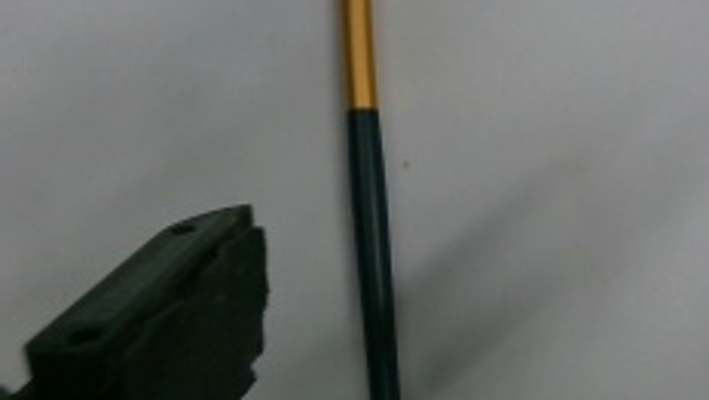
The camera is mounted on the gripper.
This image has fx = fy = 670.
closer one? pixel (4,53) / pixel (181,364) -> pixel (181,364)
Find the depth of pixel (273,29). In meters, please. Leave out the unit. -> 0.166
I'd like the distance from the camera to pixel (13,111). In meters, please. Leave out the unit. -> 0.169
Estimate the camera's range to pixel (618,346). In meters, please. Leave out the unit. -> 0.152
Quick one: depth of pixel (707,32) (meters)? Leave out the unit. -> 0.158
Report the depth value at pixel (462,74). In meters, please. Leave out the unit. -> 0.162
